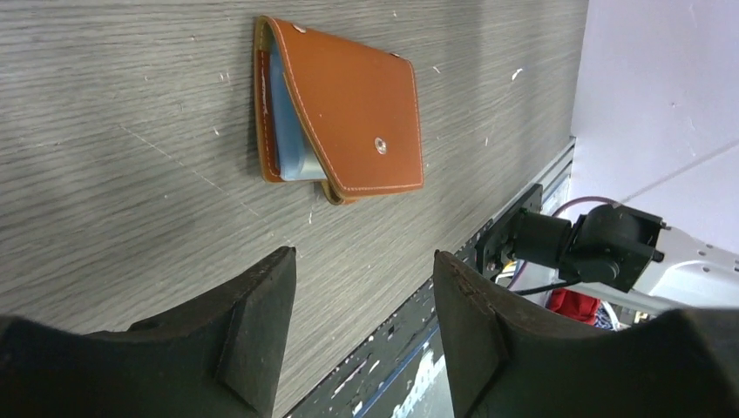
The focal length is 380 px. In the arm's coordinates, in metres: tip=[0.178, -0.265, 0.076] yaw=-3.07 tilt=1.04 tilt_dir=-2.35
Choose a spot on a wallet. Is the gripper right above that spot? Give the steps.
Wallet: at (335, 86)
Going straight down, the gripper lands at: (266, 227)
Gap right in the image ≈ 0.022 m
Gap up in the image ≈ 0.067 m
Image right, in the arm's axes = (cos(yaw), sin(yaw)) = (cos(-3.07), sin(-3.07)) = (-0.997, -0.072)
Image up, in the arm's axes = (-sin(yaw), cos(yaw)) = (0.072, -0.997)
Move = gap right * image right + gap up * image up = 0.022 * (-0.997, -0.072) + 0.067 * (0.072, -0.997) = (-0.017, -0.068) m
Target = tip + move = (0.178, -0.265) + (-0.017, -0.068) = (0.161, -0.333) m
Distance to move = sqrt((-0.017)^2 + (-0.068)^2) = 0.070 m
Lined up (within 0.02 m)? 0.070 >= 0.02, so no
